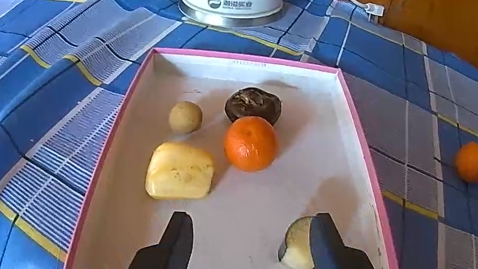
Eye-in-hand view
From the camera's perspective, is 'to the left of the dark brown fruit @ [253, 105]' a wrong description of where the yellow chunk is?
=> no
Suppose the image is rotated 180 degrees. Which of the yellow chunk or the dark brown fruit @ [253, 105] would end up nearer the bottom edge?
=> the dark brown fruit
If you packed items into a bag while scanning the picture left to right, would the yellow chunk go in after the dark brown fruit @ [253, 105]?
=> no
